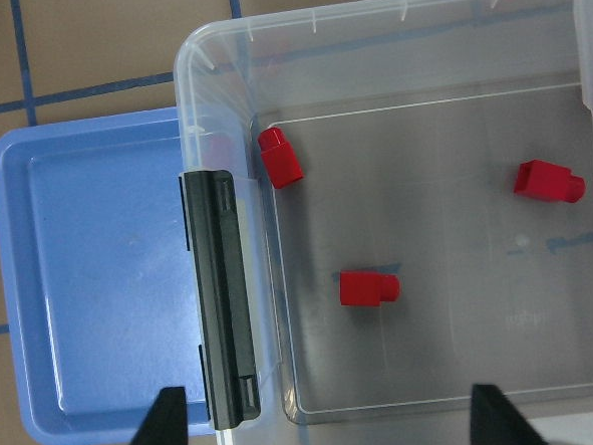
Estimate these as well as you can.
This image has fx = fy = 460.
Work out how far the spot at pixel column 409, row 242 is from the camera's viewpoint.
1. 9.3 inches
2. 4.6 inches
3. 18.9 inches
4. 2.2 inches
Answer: 3.
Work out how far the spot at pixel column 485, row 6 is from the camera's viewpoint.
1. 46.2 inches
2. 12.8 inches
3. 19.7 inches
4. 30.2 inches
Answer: 2.
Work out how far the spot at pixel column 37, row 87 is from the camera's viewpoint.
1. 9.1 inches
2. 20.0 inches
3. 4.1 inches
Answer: 2.
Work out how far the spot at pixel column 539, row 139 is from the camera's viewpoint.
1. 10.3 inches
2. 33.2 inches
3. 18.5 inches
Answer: 3.
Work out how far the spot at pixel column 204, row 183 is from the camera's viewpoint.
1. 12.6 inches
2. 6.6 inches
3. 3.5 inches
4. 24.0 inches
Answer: 1.
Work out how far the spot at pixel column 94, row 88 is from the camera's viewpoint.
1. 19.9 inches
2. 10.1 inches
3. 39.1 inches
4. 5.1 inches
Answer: 1.
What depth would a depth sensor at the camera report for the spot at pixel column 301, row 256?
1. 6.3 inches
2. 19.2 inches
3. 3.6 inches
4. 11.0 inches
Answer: 2.
